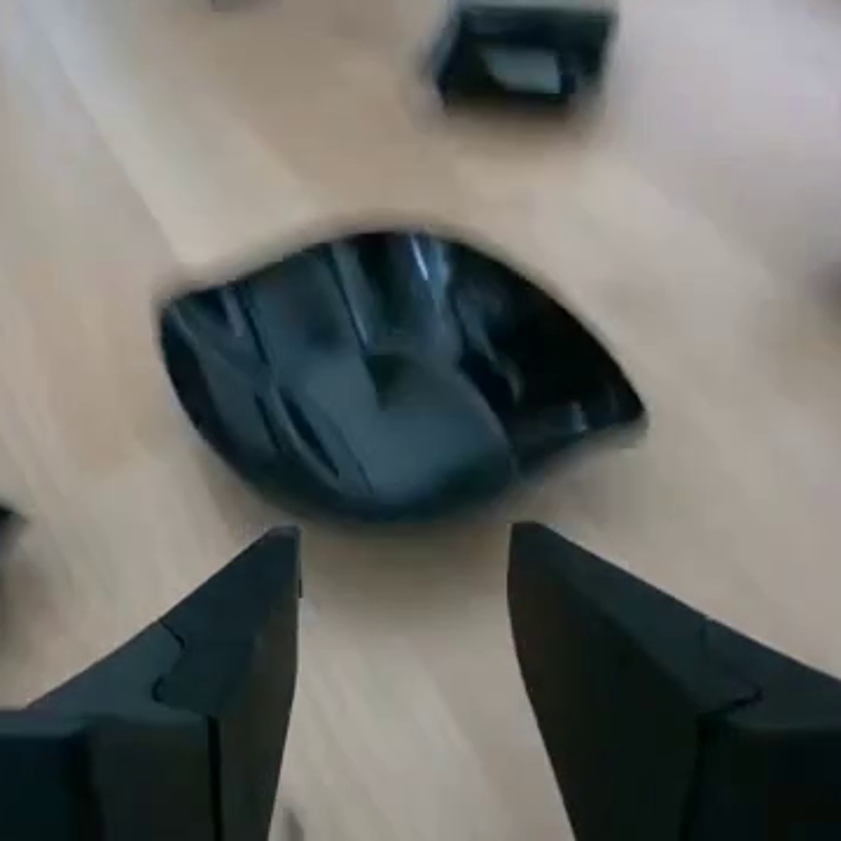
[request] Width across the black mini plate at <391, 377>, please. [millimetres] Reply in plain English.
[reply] The width of the black mini plate at <391, 377> is 83 millimetres.
